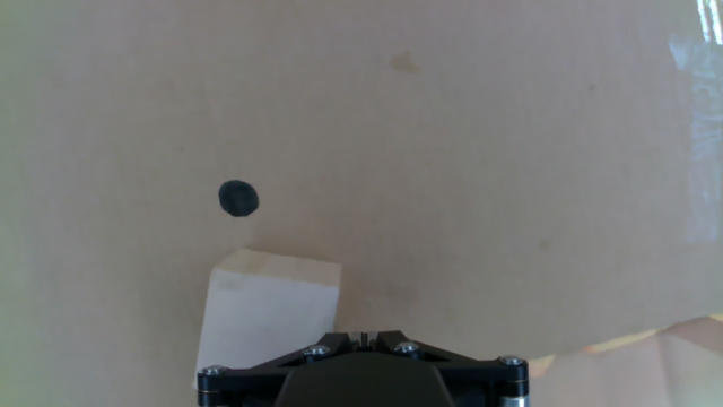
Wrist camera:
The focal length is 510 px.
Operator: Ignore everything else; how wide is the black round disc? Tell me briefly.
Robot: Roughly 21mm.
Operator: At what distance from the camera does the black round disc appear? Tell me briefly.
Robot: 297mm from the camera.
